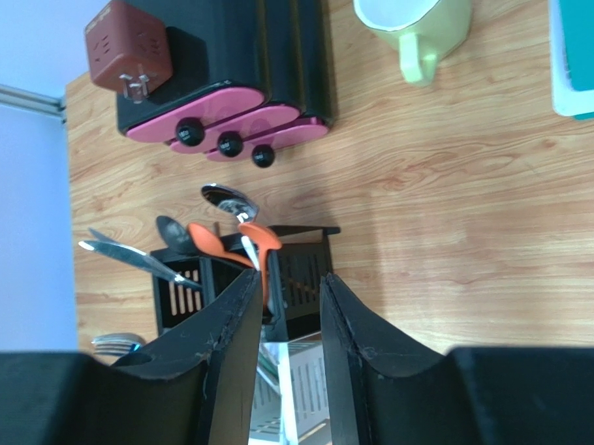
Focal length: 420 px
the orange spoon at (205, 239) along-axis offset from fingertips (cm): 15.8
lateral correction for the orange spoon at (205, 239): left
